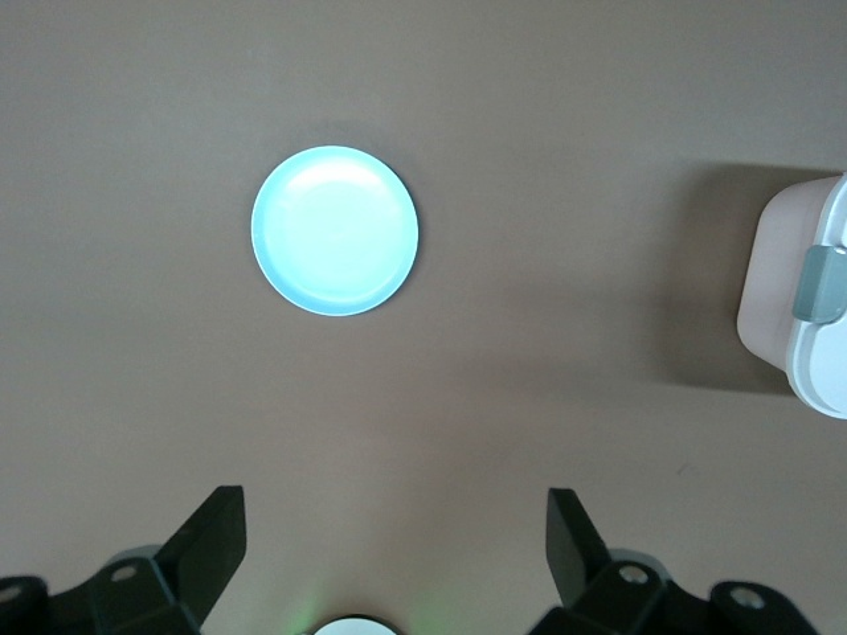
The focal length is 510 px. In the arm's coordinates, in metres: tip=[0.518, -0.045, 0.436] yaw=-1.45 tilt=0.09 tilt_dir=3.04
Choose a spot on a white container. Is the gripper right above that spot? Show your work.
White container: pixel (792, 323)
Going straight down, the gripper lands at: (426, 308)
Offset right in the picture ≈ 0.331 m
Offset up in the picture ≈ 0.001 m
Picture right, in the arm's axes = (cos(yaw), sin(yaw)) = (cos(-1.45), sin(-1.45)) = (0.121, -0.993)
Picture up, in the arm's axes = (-sin(yaw), cos(yaw)) = (0.993, 0.121)
Move = offset right × picture right + offset up × picture up = 0.331 × (0.121, -0.993) + 0.001 × (0.993, 0.121) = (0.041, -0.329) m
Goal = tip + move = (0.518, -0.045) + (0.041, -0.329) = (0.559, -0.374) m
Length of the move = √(0.041² + (-0.329)²) = 0.332 m
Lined up (within 0.02 m)? 0.332 ≥ 0.02, so no
